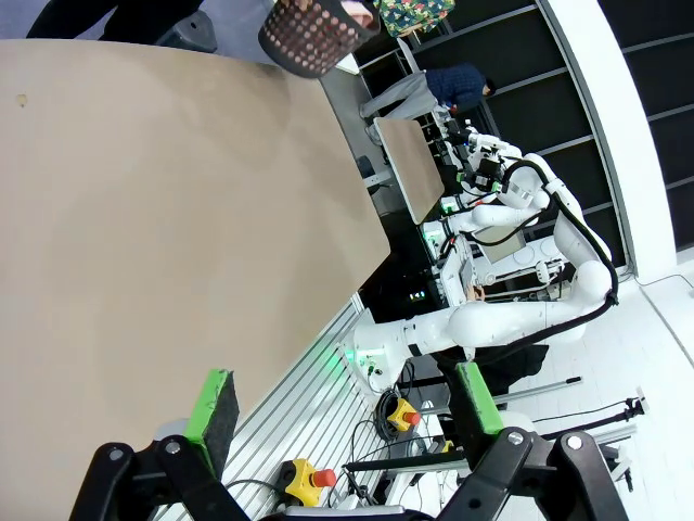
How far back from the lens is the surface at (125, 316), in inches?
15.9 inches from the camera.

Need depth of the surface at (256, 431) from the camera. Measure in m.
The camera is 0.714 metres from the surface at (256, 431).

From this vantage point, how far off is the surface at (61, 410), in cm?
Looks like 30.0 centimetres.

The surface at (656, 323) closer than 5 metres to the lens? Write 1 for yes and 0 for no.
1

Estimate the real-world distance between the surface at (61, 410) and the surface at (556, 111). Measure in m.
4.834 metres

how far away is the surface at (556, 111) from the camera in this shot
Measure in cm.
Roughly 382.0 centimetres from the viewpoint.

